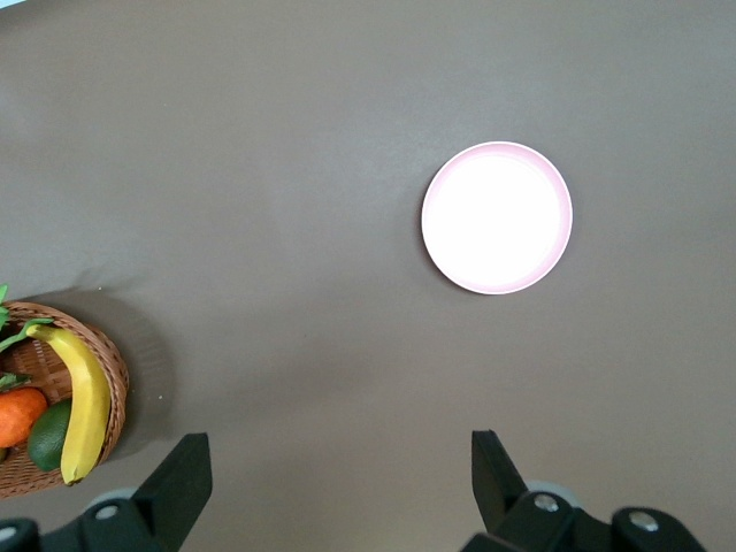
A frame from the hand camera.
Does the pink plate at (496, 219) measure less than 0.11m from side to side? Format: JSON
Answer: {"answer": false}
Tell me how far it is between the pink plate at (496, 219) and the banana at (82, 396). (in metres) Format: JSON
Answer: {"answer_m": 0.573}
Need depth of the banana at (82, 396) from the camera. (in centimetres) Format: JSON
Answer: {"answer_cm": 54.6}
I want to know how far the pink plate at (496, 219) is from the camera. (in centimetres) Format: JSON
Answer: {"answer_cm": 59.5}
